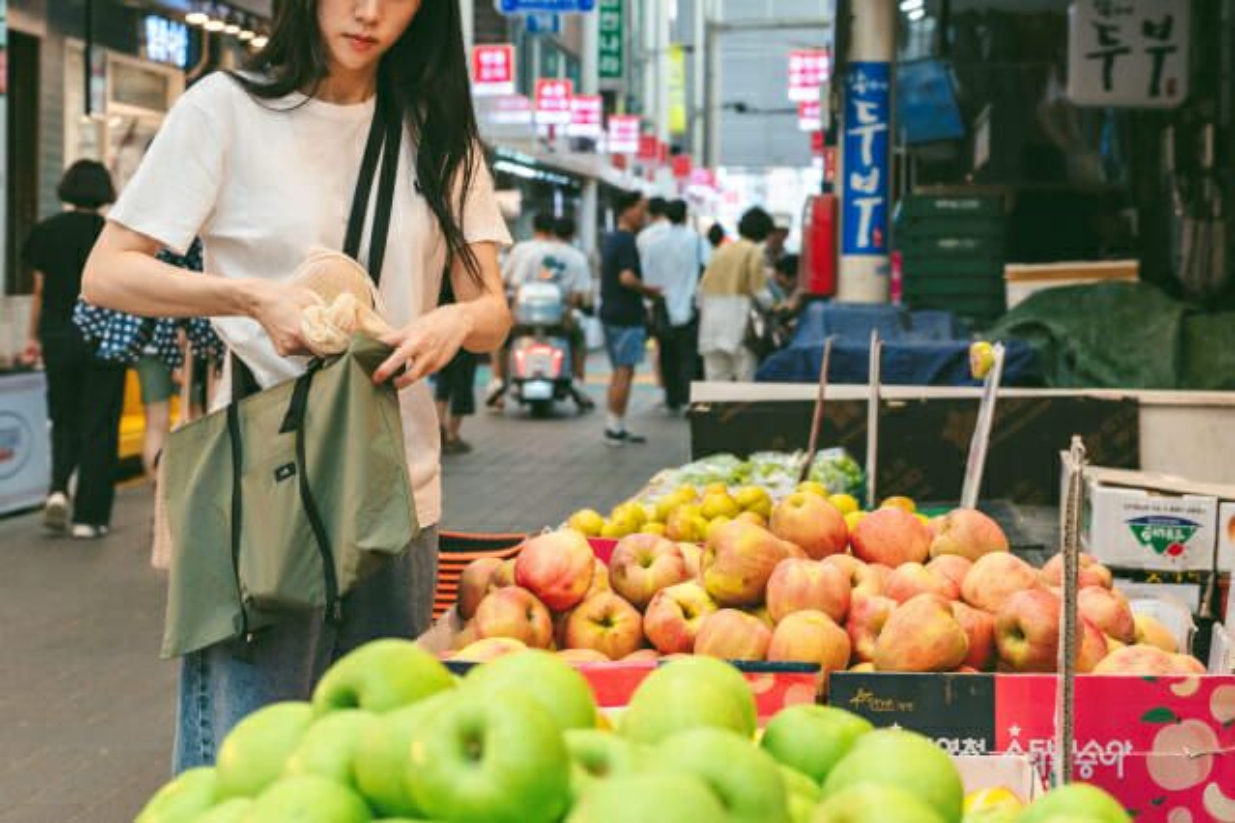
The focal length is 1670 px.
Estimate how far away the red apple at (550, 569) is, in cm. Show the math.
Edges: (561, 527), (561, 612)
Real size ≈ 18.0 cm
Apparent size = 612 - 527 = 85 px
Distance from the camera = focal length * real size / apparent size = 1670 * 18.0 / 85 = 353.6 cm
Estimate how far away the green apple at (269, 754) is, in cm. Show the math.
Edges: (285, 702), (229, 795)
Real size ≈ 12.4 cm
Apparent size = sqrt((285 - 229)^2 + (795 - 702)^2) = 109 px
Distance from the camera = focal length * real size / apparent size = 1670 * 12.4 / 109 = 190.0 cm
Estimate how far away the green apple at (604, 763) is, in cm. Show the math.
Edges: (568, 754), (646, 754)
Real size ≈ 8.2 cm
Apparent size = 646 - 568 = 78 px
Distance from the camera = focal length * real size / apparent size = 1670 * 8.2 / 78 = 175.6 cm
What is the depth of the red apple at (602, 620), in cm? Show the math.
Edges: (563, 624), (642, 624)
Real size ≈ 16.5 cm
Apparent size = 642 - 563 = 79 px
Distance from the camera = focal length * real size / apparent size = 1670 * 16.5 / 79 = 348.8 cm
